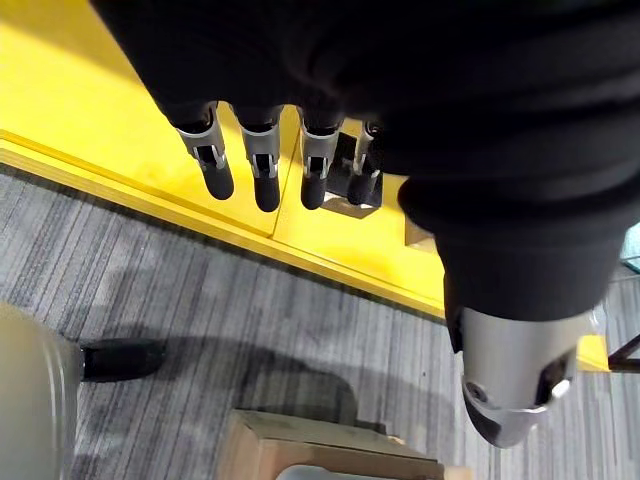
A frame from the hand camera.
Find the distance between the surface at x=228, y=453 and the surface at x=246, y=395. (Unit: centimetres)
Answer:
About 9.0 cm
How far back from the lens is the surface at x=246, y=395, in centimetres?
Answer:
About 55.2 cm
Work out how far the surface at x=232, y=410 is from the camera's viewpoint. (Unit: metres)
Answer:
About 0.536 m
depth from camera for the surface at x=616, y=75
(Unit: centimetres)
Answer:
About 3.9 cm
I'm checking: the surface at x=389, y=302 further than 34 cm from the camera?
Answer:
Yep
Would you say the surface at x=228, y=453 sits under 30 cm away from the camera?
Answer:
Nope
